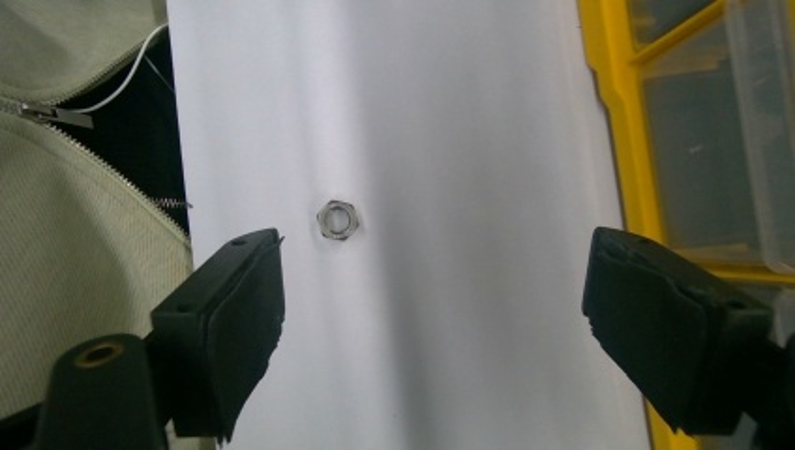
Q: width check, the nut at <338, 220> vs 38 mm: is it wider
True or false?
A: false
